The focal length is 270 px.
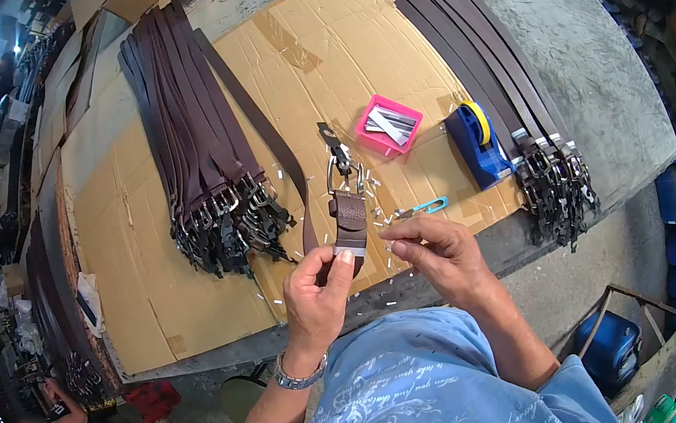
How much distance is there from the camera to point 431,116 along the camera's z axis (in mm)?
492

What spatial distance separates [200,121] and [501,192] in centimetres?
68.6

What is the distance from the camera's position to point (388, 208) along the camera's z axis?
508 millimetres

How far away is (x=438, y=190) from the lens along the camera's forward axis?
0.489m

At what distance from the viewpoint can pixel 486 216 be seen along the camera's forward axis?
1.531 feet

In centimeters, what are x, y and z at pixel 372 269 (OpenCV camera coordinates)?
(6.6, 11.0, 50.3)

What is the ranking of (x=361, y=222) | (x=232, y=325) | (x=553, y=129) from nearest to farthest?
(x=361, y=222) → (x=553, y=129) → (x=232, y=325)

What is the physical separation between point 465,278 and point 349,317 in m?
0.350

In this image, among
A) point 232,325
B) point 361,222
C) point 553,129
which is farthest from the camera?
point 232,325

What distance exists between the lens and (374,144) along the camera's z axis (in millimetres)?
511

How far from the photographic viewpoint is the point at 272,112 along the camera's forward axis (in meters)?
0.559

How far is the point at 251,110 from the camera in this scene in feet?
1.875

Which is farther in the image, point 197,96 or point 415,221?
point 197,96

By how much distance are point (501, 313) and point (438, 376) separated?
115mm

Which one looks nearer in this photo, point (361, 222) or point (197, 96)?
point (361, 222)

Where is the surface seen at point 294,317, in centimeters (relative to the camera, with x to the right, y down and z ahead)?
(-4.5, 10.8, 26.0)

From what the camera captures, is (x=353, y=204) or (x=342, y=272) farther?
(x=353, y=204)

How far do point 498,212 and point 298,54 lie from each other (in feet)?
1.810

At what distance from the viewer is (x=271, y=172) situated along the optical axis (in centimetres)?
55.5

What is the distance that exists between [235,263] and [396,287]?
1.149 feet

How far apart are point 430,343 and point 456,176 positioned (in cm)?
31.2

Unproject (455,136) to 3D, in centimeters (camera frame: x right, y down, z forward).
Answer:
(22.6, -14.9, 47.4)

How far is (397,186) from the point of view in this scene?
504 millimetres
